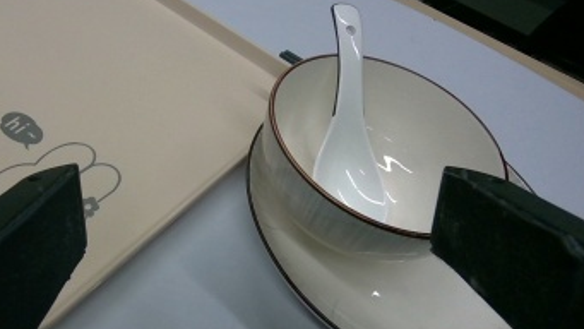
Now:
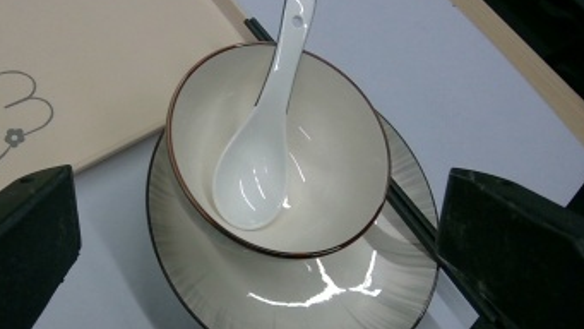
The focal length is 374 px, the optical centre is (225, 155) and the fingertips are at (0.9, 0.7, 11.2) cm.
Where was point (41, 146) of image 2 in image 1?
[118, 209]
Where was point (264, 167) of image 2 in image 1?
[358, 170]
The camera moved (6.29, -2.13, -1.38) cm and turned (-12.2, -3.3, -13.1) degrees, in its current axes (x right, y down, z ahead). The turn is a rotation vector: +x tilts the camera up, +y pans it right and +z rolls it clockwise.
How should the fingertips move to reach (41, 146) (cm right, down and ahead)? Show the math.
In image 1: (118, 209)
Lens distortion: small
Corrected for the turn = (118, 209) rotated by (12.2, 3.3, 13.1) degrees = (141, 107)
Parallax in x = 141 - 41 = 100 px
Pixels from centre = 141 - 225 = -84 px
Depth = (focal length * move right - pixels from centre * move ahead) / parallax = (374 * 6.29 - (-84) * (-1.38)) / 100 = (2352.46 - 115.92) / 100 = 2236.54 / 100 = 22.4 cm
Right of the camera = (x - centre x) * depth / focal length = (41 - 225) * 22.4 / 374 = -11.0 cm
Down from the camera = (y - centre y) * depth / focal length = (146 - 155) * 22.4 / 374 = -0.5 cm
From the fingertips = (right, down, depth) - fingertips = (-11.0, -0.5, 22.4) - (0.9, 0.7, 11.2) = (-11.9, -1.2, 11.2) cm
Between the fingers? no
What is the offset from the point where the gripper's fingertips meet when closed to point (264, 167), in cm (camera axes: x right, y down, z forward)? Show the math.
In image 1: (358, 170)
Lens distortion: small
Corrected for the turn = (358, 170) rotated by (12.2, 3.3, 13.1) degrees = (386, 123)
Parallax in x = 386 - 264 = 122 px
Pixels from centre = 386 - 225 = 161 px
Depth = (focal length * move right - pixels from centre * move ahead) / parallax = (374 * 6.29 - 161 * (-1.38)) / 122 = (2352.46 - (-222.18)) / 122 = 2574.64 / 122 = 21.1 cm
Right of the camera = (x - centre x) * depth / focal length = (264 - 225) * 21.1 / 374 = 2.2 cm
Down from the camera = (y - centre y) * depth / focal length = (167 - 155) * 21.1 / 374 = 0.7 cm
From the fingertips = (right, down, depth) - fingertips = (2.2, 0.7, 21.1) - (0.9, 0.7, 11.2) = (1.3, 0.0, 9.9) cm
Between the fingers? no
